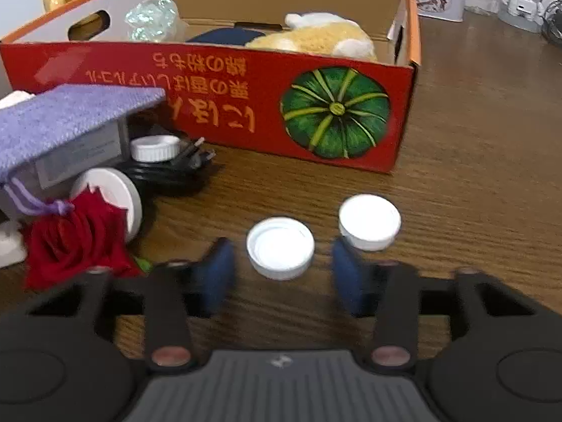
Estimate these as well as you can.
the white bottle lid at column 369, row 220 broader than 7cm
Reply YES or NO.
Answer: NO
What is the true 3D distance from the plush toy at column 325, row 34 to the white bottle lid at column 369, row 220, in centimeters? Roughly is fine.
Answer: I get 13cm.
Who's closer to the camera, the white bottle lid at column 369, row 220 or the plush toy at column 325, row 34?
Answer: The white bottle lid is the nearer one.
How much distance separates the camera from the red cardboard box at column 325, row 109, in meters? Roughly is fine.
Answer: The red cardboard box at column 325, row 109 sits about 0.20m away.
